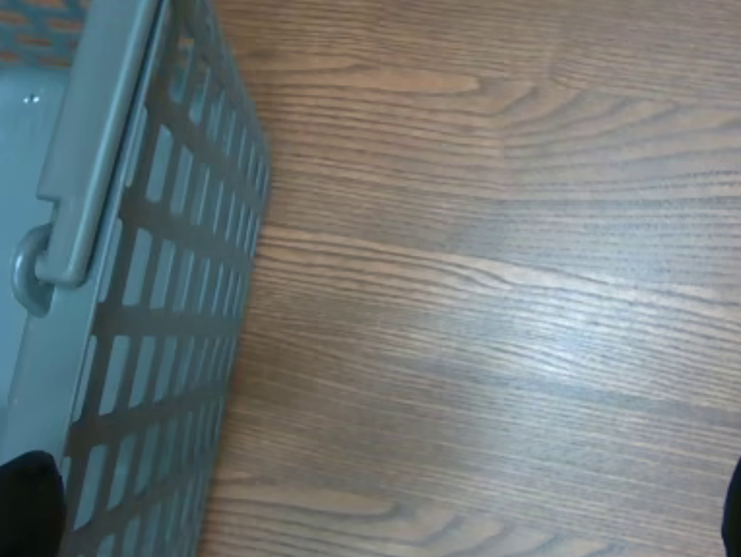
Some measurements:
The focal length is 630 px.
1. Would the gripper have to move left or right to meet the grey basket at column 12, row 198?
Left
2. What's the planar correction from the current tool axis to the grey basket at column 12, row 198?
Left 261 millimetres; down 79 millimetres
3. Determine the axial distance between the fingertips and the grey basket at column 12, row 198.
About 344 millimetres
